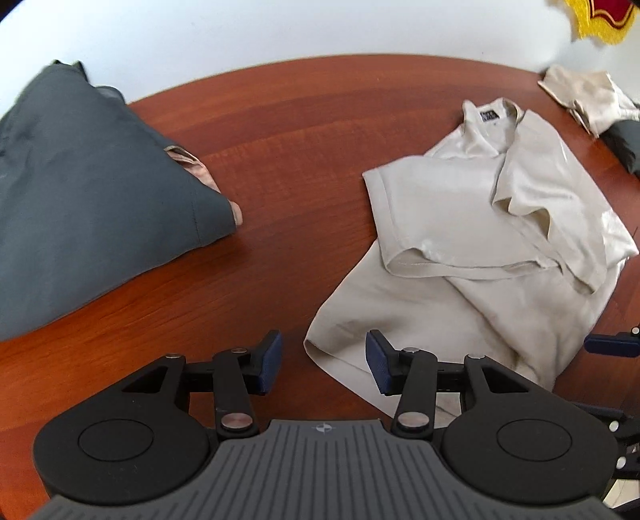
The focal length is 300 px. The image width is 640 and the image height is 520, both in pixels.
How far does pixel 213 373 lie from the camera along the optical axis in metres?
0.085

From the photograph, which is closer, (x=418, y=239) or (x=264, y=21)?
(x=418, y=239)

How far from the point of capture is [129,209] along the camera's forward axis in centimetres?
16.8

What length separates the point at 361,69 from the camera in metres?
0.371

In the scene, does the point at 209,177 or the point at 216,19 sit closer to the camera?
the point at 209,177

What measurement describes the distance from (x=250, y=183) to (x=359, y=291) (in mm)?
136

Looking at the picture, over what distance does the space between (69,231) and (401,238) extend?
0.253 m

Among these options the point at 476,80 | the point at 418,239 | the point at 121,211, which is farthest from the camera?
the point at 476,80

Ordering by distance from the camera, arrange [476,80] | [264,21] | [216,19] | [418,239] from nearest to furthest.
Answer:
[418,239] → [216,19] → [264,21] → [476,80]

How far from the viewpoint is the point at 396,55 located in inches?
16.30

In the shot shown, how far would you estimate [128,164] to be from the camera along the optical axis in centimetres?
16.2

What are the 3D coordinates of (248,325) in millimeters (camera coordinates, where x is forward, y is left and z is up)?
(201, 54, -42)

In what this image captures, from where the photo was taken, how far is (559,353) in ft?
0.680

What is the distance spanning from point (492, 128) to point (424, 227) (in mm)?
249

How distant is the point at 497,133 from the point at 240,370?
1.403 feet

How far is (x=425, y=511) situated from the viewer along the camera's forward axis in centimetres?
3.4

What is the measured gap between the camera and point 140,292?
20.0 cm

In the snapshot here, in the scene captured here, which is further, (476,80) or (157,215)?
(476,80)

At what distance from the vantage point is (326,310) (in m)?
0.207

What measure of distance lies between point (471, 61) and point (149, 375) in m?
0.702

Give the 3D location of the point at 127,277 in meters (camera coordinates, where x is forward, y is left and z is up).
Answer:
(0.187, 0.148, -0.010)

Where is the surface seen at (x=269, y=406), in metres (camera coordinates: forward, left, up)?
(0.178, 0.037, -0.093)

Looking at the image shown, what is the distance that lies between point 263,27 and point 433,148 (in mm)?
277
